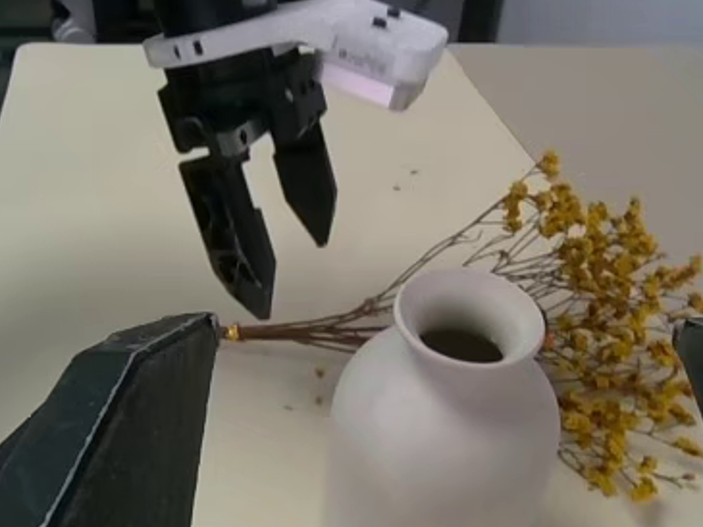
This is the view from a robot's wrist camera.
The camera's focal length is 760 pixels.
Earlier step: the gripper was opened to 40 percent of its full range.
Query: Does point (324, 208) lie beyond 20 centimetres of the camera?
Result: Yes.
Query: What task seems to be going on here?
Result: Putting dried flowers in a vase
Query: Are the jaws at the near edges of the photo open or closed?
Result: They are open, with a wide gap between them.
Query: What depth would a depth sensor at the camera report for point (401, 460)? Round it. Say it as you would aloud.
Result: Twenty-four centimetres.
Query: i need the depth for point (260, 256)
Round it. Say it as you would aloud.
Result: Thirty-four centimetres.
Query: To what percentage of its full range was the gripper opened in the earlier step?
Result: 40 percent
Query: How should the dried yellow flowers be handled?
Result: Grip them gently by the stems, since the dry blooms can crumble easily.
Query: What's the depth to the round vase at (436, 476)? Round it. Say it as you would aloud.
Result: Twenty-three centimetres.
